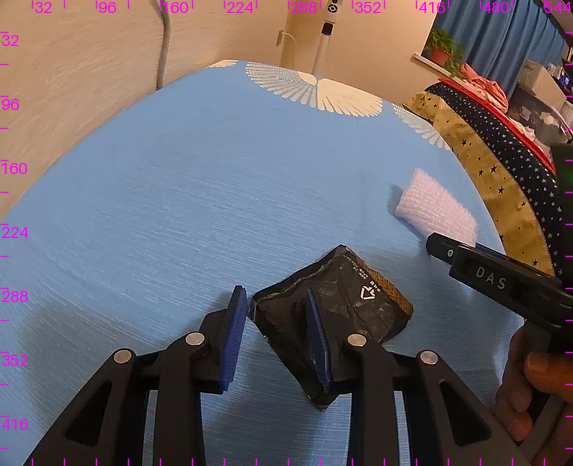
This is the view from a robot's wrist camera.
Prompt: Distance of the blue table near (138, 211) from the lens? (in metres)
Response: The distance between the camera and the blue table near (138, 211) comes out to 0.141 m.

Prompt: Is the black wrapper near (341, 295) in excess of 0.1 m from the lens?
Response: Yes

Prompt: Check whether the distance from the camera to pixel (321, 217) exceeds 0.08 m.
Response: Yes

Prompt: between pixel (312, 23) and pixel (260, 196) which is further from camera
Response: Between pixel (312, 23) and pixel (260, 196), the object deeper in the scene is pixel (312, 23).

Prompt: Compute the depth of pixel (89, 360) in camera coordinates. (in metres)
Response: The picture puts pixel (89, 360) at a depth of 0.079 m.

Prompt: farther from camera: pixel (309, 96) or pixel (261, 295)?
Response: Of pixel (309, 96) and pixel (261, 295), the one farther from the camera is pixel (309, 96).

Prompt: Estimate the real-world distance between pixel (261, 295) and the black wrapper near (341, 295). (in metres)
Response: The real-world distance between pixel (261, 295) and the black wrapper near (341, 295) is approximately 0.046 m.

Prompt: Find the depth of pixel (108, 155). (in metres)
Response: The z-distance from the camera to pixel (108, 155) is 0.163 m.

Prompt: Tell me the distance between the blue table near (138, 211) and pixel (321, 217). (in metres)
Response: The segment joining the blue table near (138, 211) and pixel (321, 217) has a length of 0.129 m.

